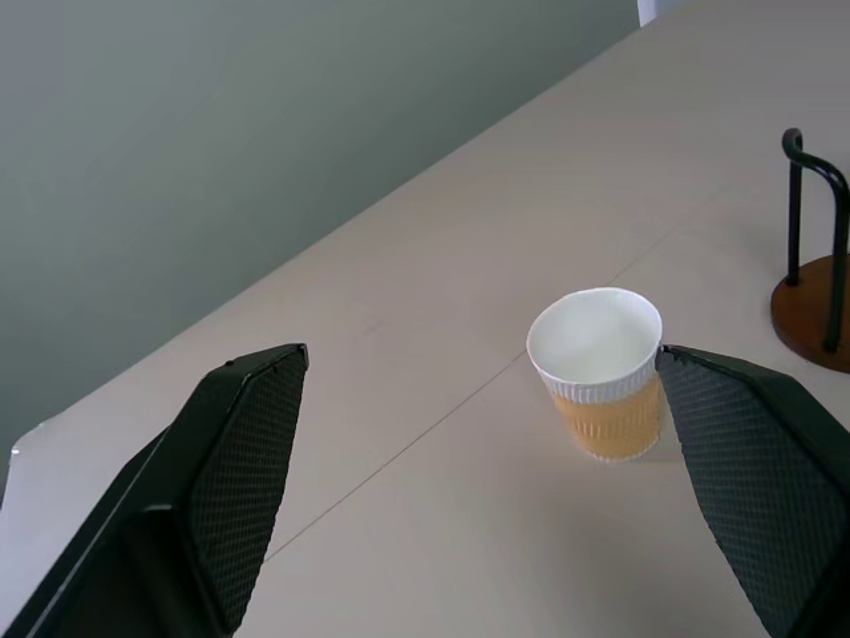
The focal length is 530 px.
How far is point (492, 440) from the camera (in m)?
0.366
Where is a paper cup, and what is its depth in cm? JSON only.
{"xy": [594, 342], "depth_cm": 31.0}
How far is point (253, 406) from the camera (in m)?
0.075
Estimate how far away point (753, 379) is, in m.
0.074
